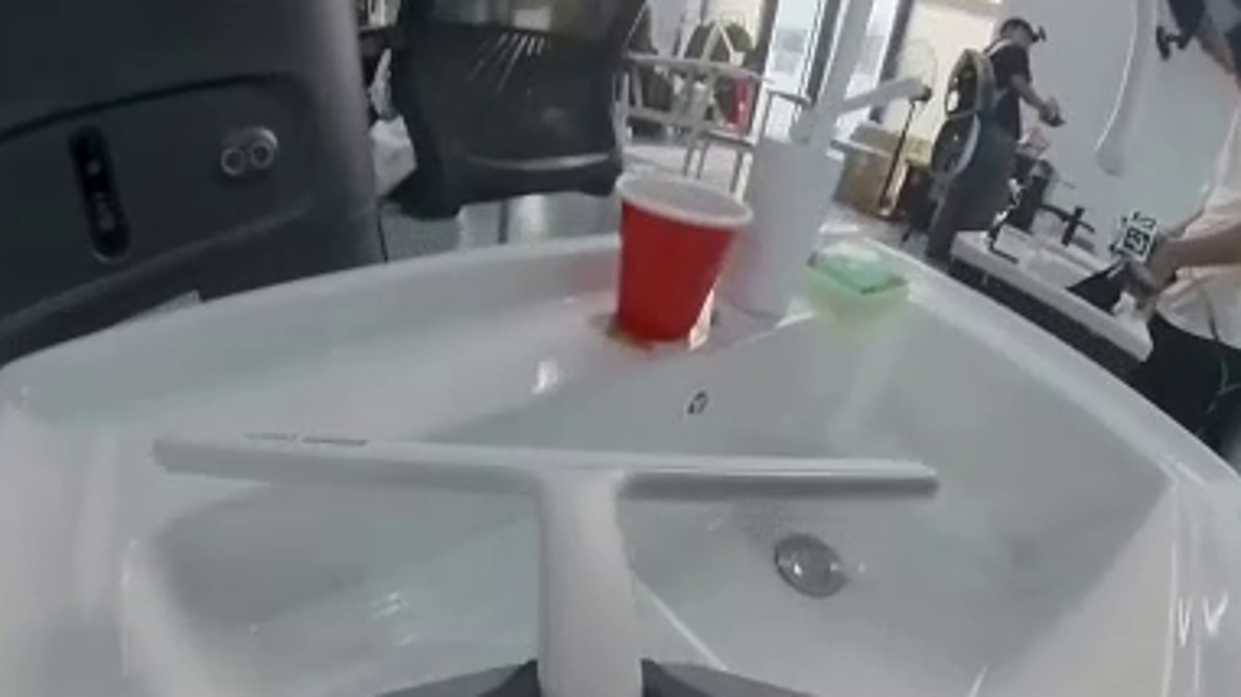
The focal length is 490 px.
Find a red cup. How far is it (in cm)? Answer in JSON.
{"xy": [682, 226], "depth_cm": 22.5}
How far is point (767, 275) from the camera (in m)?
0.30
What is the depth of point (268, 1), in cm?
26.8
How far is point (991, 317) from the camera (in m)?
0.38
